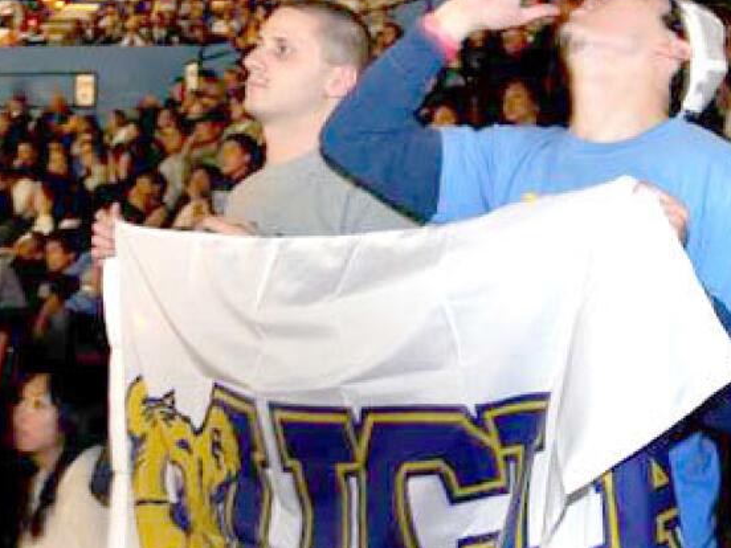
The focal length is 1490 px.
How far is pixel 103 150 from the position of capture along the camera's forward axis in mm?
13346

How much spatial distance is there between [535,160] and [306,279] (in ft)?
1.41

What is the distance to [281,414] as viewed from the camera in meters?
2.12

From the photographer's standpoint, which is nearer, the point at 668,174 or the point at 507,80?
the point at 668,174

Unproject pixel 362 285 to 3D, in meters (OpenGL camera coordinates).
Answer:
(0.00, -0.02, -2.11)

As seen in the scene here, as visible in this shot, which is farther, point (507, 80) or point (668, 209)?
point (507, 80)

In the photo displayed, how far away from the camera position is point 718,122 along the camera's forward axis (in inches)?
244

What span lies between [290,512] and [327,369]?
0.68 ft

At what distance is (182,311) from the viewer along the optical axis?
232 cm

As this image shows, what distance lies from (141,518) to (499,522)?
644 millimetres

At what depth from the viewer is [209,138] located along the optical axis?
11143mm

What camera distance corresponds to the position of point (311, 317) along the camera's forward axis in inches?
84.5

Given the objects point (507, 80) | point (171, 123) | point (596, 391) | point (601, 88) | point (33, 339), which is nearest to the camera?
point (596, 391)

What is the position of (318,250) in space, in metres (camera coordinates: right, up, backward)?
(-0.07, 0.03, -2.16)

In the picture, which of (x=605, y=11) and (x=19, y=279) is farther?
(x=19, y=279)

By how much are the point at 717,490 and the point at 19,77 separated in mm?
15265

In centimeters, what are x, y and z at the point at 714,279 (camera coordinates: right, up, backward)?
(48, -1, -209)

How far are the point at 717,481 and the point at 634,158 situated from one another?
485 mm

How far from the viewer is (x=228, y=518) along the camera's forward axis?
7.17ft

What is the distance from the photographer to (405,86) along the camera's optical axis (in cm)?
229

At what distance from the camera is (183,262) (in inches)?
91.9

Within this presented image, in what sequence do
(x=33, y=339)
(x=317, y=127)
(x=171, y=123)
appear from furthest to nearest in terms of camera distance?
(x=171, y=123)
(x=33, y=339)
(x=317, y=127)

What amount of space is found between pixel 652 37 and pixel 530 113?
539 centimetres
